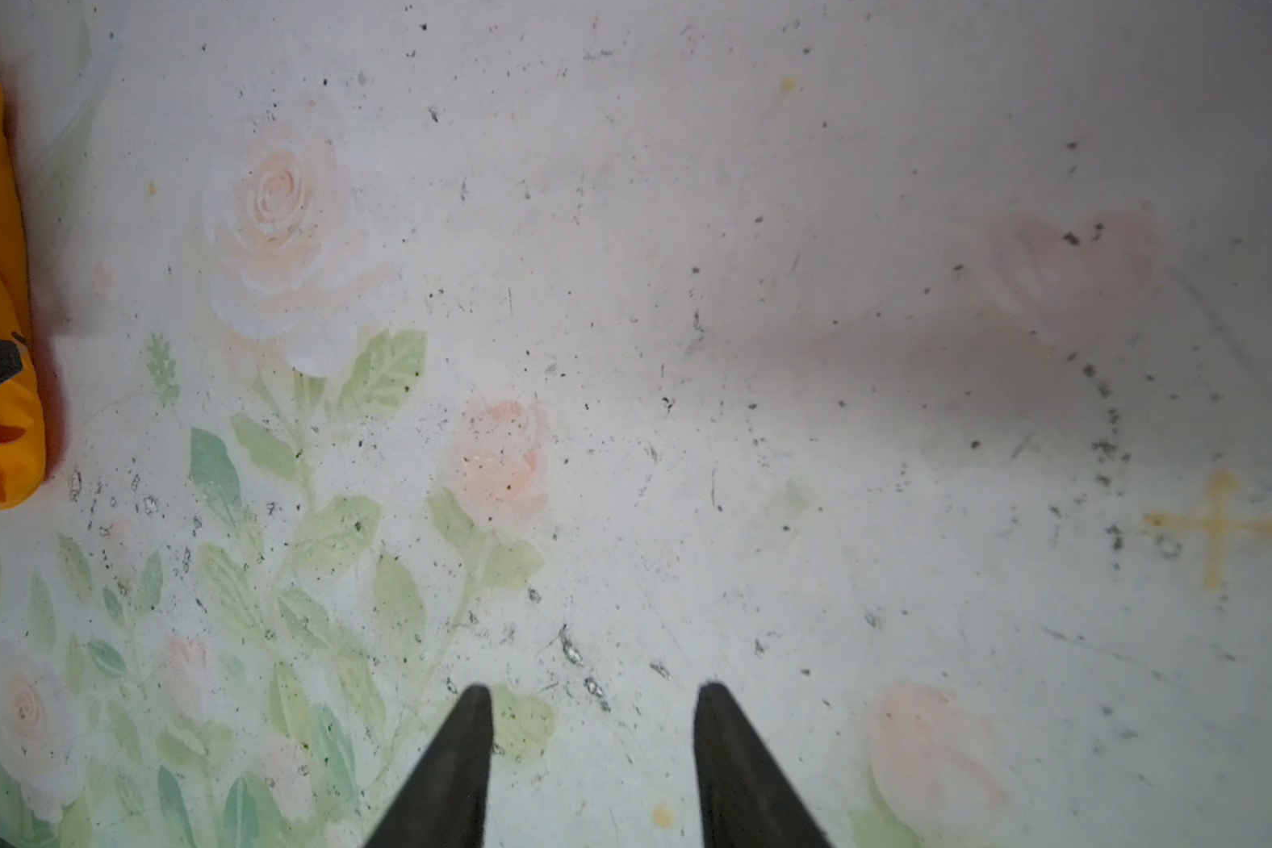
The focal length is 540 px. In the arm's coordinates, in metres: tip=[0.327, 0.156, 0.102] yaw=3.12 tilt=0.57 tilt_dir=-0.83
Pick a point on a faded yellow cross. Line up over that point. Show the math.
Faded yellow cross: pixel (1216, 525)
Going straight down, the gripper lands at: (701, 551)
Error right in the picture ~ 0.124 m
Error up in the picture ~ 0.022 m
Picture right, in the arm's axes = (cos(yaw), sin(yaw)) = (cos(3.12), sin(3.12)) = (-1.000, 0.022)
Picture up, in the arm's axes = (-sin(yaw), cos(yaw)) = (-0.022, -1.000)
Move = error right * picture right + error up * picture up = 0.124 * (-1.000, 0.022) + 0.022 * (-0.022, -1.000) = (-0.124, -0.019) m
Target = tip + move = (0.327, 0.156) + (-0.124, -0.019) = (0.203, 0.137) m
Distance to move = sqrt((-0.124)**2 + (-0.019)**2) = 0.125 m
Lined up before moving (within 0.02 m)? 0.125 >= 0.02, so no
